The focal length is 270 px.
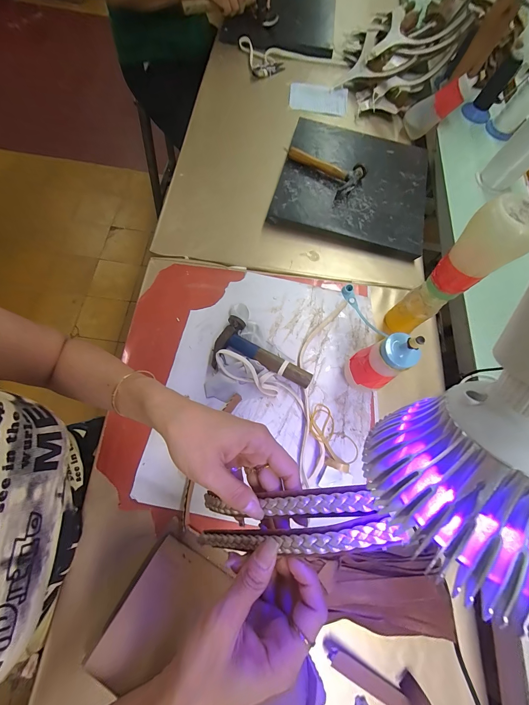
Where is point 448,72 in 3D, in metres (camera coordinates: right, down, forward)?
(0.441, -0.672, 0.654)

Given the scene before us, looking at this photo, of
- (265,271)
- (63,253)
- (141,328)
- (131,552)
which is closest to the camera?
(131,552)

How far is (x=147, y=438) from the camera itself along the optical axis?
38.8 cm

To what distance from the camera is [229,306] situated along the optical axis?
468 mm

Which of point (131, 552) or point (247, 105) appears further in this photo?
point (247, 105)

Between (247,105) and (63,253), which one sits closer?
(247,105)

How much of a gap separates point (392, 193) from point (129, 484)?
0.713m

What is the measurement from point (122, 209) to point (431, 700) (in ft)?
6.279

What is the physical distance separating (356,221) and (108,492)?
0.613 meters

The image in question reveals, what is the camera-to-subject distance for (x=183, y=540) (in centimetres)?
34.9

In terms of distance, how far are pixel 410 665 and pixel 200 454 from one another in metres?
0.404

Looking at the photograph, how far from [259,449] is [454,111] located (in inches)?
33.20

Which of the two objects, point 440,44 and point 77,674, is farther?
point 440,44

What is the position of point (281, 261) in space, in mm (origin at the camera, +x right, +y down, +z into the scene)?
(33, -173, 520)

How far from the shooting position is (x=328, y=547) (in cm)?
18.5

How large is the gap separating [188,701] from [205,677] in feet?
0.047

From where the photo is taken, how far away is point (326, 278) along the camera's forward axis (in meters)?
0.515

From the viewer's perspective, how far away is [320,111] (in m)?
0.676

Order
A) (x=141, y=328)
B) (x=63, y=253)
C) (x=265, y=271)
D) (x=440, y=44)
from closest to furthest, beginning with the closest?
(x=141, y=328) < (x=265, y=271) < (x=440, y=44) < (x=63, y=253)

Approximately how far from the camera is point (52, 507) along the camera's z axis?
0.775 feet

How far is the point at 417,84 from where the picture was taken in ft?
2.166

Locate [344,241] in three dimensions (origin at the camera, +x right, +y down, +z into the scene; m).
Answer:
(0.155, -0.216, 0.530)

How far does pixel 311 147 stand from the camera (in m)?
0.590
